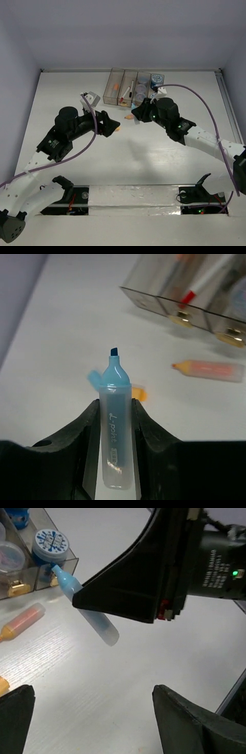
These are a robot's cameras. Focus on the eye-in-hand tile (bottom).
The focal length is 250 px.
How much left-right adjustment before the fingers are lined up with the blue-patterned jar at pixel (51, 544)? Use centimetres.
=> I'd say 8.1 cm to the left.
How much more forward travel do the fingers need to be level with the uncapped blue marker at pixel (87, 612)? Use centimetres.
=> 12.2 cm or so.
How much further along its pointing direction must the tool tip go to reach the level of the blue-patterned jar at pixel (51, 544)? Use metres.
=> 0.349 m forward.
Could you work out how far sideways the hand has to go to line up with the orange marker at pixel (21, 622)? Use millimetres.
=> From here, 128 mm to the left.
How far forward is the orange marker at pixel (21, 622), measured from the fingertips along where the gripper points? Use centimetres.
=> The orange marker at pixel (21, 622): 23.3 cm.
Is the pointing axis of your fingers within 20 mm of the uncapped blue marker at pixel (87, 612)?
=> No
